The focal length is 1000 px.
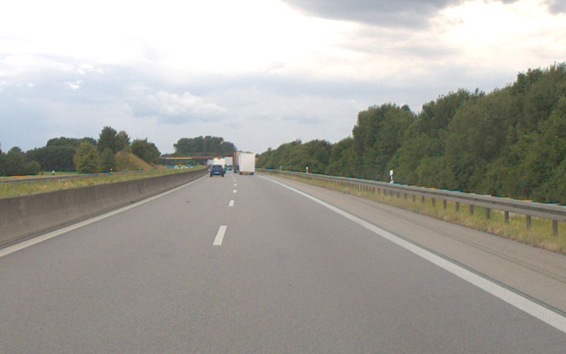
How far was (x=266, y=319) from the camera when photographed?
978 centimetres

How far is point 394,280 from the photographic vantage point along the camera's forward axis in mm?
13226

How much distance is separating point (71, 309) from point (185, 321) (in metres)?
1.38

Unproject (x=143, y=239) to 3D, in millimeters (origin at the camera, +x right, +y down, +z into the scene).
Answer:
(-2787, 1186, 19803)

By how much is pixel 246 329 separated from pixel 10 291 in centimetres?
378

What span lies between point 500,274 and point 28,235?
33.9 ft

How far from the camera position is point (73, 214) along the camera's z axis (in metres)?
25.9

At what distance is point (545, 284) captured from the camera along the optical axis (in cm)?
1301

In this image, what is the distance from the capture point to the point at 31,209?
70.9ft

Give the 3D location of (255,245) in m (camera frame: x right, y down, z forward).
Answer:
(-0.51, 1.21, 18.44)

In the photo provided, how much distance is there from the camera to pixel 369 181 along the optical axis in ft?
167

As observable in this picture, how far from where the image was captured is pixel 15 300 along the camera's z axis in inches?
435

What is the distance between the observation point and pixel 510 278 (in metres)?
13.6

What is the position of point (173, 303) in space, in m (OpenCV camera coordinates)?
(-1.21, 1.33, 10.96)

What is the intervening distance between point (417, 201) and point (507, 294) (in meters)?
23.5

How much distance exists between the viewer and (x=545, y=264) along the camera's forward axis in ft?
51.2

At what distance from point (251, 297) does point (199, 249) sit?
6.25m
